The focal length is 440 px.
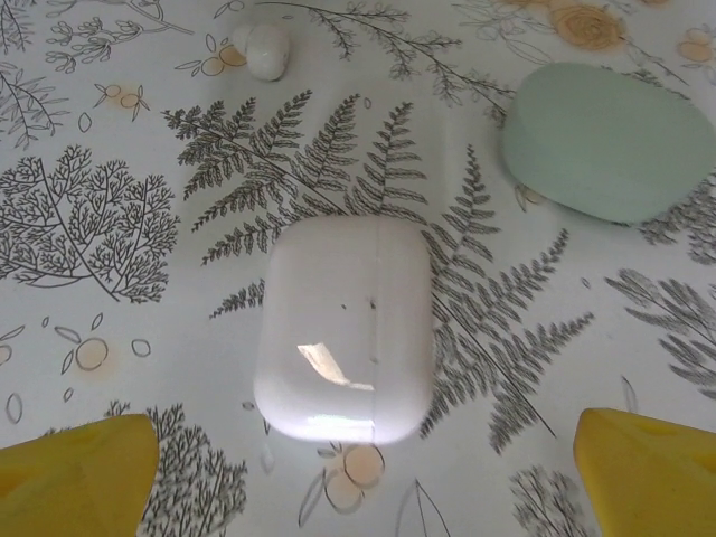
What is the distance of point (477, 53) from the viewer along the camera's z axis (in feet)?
0.567

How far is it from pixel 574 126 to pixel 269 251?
0.098m

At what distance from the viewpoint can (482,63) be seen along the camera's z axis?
0.560 ft

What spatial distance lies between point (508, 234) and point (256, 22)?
0.442ft

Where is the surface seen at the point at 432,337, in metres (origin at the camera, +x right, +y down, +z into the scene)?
(0.019, 0.018, 0.114)

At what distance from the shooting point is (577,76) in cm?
13.4

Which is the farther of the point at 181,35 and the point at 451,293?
the point at 181,35

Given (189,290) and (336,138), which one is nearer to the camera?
(189,290)

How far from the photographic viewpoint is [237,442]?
113 millimetres

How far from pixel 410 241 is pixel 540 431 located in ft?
0.204

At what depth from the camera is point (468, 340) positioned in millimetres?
125

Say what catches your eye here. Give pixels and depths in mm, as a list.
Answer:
- white case [345, 328]: 112 mm

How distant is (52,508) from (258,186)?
0.342ft

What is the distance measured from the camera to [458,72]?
0.168m

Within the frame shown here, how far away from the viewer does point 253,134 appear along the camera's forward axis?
6.12 inches

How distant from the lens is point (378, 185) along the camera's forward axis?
0.147m

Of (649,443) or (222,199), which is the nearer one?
(649,443)

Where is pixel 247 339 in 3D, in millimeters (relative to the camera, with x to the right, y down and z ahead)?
(-32, 20, 124)
